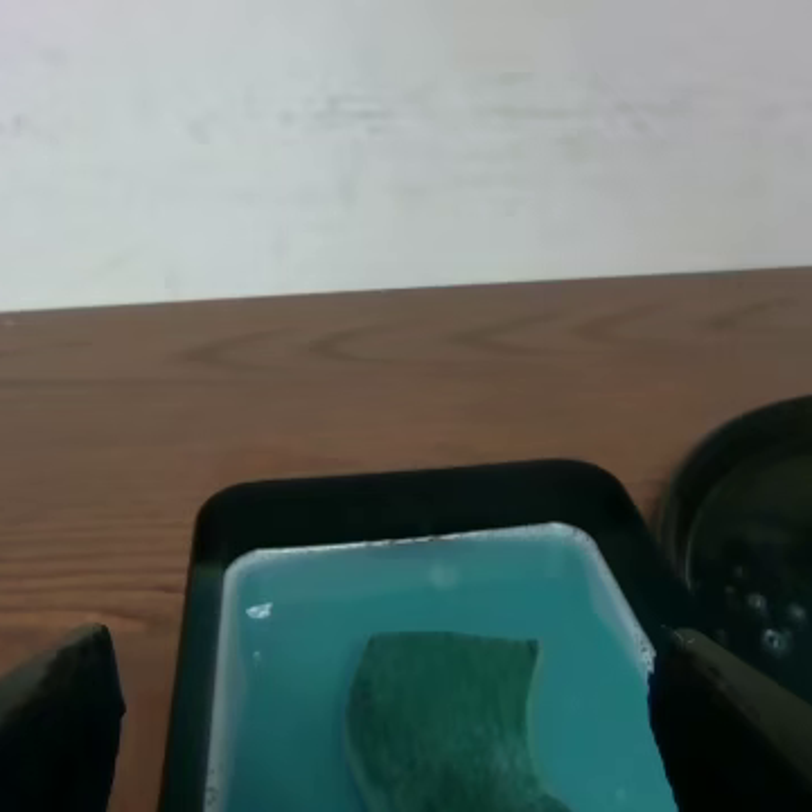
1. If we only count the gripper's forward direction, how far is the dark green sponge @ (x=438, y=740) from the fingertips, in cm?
9.1 cm
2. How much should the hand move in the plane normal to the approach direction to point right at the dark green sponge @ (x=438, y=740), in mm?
Right by 17 mm, down by 125 mm
